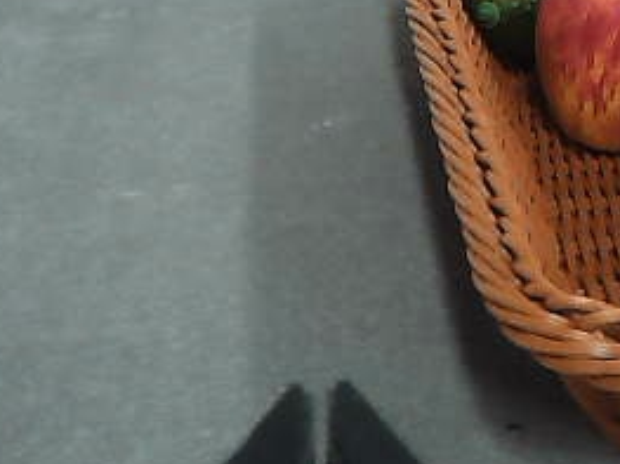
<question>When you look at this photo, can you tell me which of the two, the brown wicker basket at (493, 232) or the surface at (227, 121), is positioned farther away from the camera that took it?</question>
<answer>surface at (227, 121)</answer>
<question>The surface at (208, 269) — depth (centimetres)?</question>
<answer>33.6</answer>
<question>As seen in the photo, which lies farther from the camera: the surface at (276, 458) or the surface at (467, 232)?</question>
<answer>surface at (467, 232)</answer>
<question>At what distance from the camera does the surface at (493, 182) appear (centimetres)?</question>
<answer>25.7</answer>
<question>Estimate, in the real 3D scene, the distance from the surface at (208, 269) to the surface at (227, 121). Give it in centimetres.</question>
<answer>9.1</answer>
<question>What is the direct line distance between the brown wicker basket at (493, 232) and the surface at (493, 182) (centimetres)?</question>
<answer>1.9</answer>
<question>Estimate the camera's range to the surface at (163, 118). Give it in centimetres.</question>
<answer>41.3</answer>
